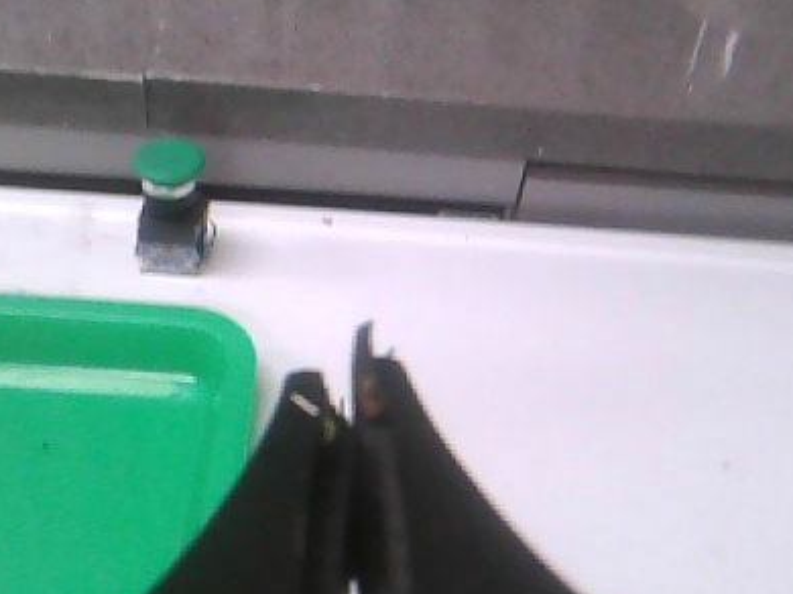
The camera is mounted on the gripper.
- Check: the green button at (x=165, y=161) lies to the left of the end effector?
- Yep.
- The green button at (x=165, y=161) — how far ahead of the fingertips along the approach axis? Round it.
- 16 inches forward.
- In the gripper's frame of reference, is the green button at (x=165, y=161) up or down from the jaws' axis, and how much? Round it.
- 4 inches down.
